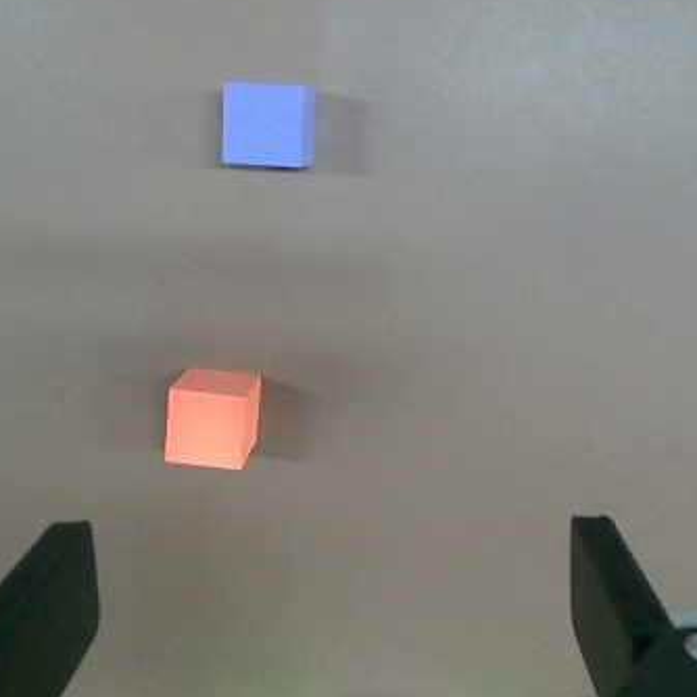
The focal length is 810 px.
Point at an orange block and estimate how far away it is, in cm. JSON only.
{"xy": [211, 403], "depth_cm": 63.3}
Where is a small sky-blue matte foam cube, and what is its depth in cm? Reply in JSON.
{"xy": [268, 115], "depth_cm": 59.7}
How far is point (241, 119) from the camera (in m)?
0.598
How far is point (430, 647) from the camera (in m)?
0.710
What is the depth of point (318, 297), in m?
0.674
